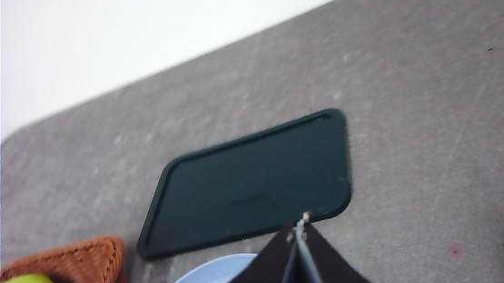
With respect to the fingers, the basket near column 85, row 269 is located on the left.
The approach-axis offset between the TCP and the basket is 27.7 cm.
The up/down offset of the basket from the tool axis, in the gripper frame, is 21.6 cm down.
